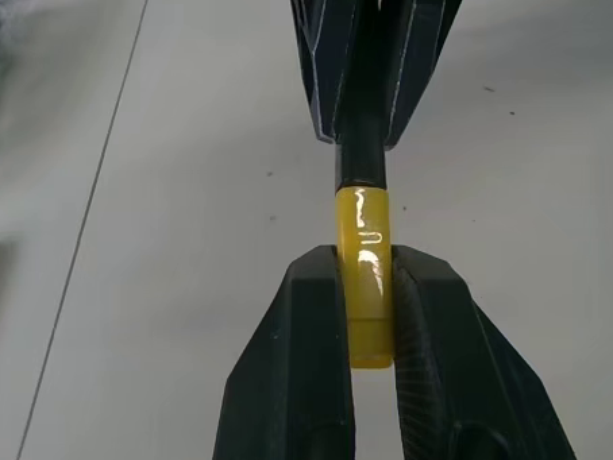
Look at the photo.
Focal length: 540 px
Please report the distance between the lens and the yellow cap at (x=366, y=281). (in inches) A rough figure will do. ~4in.
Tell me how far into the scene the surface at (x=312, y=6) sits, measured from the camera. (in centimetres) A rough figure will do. ~11cm.
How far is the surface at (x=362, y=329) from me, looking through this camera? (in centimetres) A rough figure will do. ~9cm.
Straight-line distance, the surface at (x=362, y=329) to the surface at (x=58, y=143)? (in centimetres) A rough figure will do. ~28cm.
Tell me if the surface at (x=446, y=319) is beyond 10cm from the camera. Nope.
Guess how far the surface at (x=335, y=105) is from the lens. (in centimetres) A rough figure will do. ~11cm.
